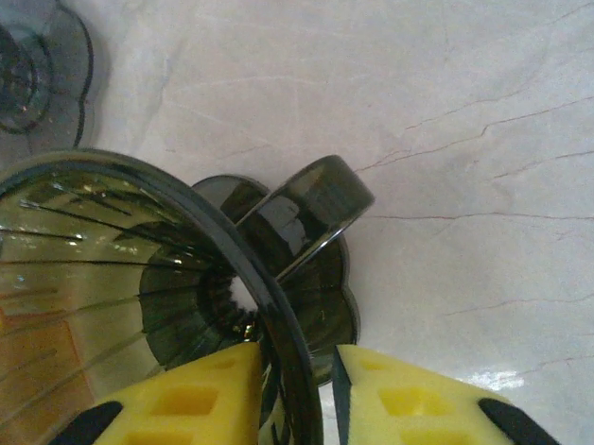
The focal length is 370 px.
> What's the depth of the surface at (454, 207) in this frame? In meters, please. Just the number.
0.129
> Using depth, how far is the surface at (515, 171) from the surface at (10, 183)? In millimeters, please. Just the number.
141
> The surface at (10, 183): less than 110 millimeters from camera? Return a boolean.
True
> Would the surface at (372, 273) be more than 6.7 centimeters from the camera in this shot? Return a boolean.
True
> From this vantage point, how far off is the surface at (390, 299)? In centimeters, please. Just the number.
13.9
